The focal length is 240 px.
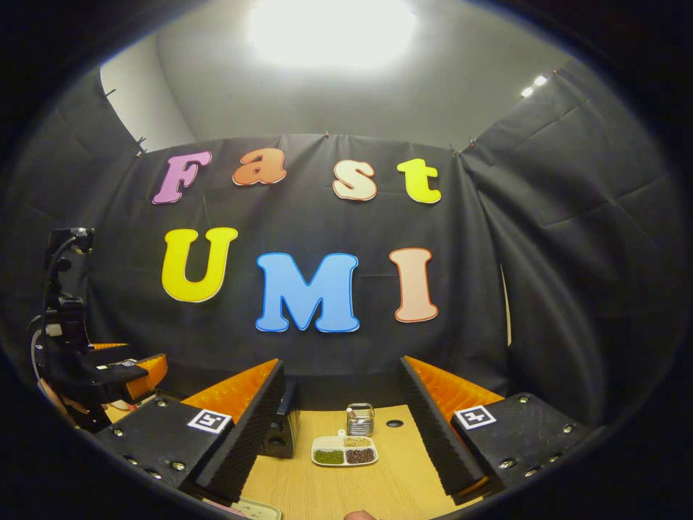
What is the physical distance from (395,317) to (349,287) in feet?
0.641

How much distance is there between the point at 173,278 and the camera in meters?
0.681

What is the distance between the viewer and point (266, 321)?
2.238 ft

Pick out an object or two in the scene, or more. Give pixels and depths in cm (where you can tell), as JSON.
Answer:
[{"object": "divided dish", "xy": [344, 451]}, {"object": "small rack", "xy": [360, 417], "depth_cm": 49.3}]

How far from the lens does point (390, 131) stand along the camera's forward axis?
2.099 metres

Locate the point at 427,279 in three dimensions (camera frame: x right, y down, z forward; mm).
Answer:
(292, 80, 795)

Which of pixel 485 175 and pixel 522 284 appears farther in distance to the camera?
pixel 485 175

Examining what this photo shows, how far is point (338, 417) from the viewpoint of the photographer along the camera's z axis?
59.5 centimetres

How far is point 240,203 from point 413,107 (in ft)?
6.806

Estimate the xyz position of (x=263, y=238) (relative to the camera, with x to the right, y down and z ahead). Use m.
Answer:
(-0.288, -0.085, 0.763)

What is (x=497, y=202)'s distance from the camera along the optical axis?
830mm

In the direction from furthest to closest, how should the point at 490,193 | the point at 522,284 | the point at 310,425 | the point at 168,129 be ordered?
the point at 168,129, the point at 490,193, the point at 522,284, the point at 310,425

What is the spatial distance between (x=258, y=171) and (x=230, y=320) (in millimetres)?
669

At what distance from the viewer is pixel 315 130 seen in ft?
6.890

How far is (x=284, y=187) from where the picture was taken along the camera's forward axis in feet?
2.738

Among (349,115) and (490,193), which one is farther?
(349,115)

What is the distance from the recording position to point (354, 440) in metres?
0.431

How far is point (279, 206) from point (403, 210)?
0.472 m
